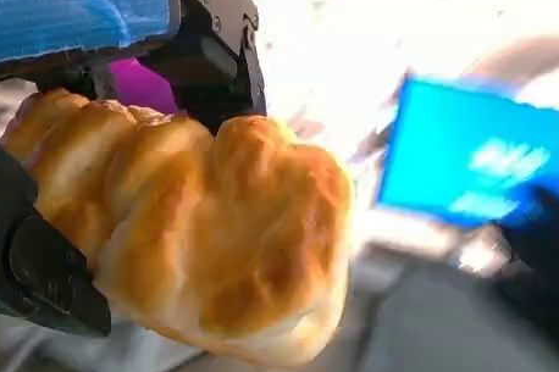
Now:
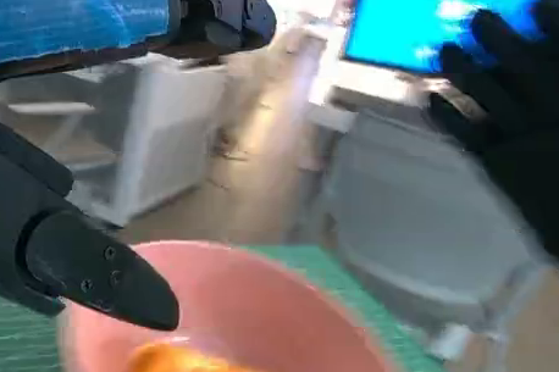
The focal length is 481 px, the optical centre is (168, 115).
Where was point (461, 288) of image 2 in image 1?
out of view
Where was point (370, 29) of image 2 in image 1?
[402, 178]
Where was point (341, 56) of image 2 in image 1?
[373, 203]
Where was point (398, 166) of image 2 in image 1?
[450, 330]
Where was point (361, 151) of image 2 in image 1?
[405, 311]
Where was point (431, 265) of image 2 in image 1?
out of view
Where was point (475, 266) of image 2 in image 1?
out of view
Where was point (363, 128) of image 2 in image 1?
[404, 283]
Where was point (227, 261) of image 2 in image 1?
out of view
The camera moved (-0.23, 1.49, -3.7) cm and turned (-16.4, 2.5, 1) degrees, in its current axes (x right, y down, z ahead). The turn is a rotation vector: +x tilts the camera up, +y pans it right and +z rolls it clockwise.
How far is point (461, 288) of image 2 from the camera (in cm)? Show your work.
Match in image 1: out of view, so can't triangulate
Depth ≈ 101.1 cm
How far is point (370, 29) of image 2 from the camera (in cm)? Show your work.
Match in image 1: (402, 178)
Lens distortion: small
Without the rotation = (402, 178) rotated by (16.4, -2.5, -1) degrees = (377, 36)
Parallax in x = 377 − 370 = 7 px, too small to triangulate
Depth ≈ 119.4 cm
